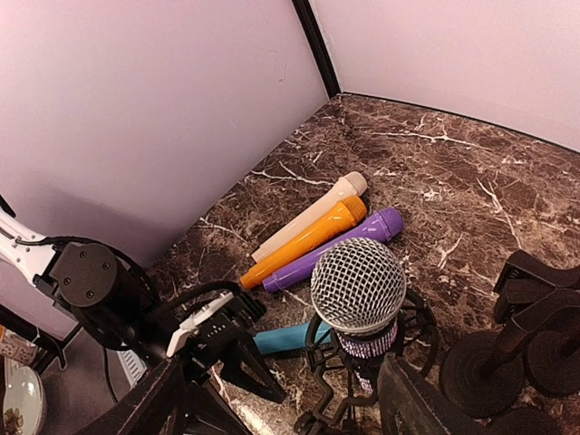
Query: How far ahead of the fingertips, along the approach axis, is the microphone at pixel (x=351, y=185), in mm? Return JSON.
Result: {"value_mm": 422}
Query: For alignment with the microphone at pixel (x=351, y=185), what lateral step should the arm take, in mm? Return JSON. Count right as positive.
Result: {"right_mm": 114}
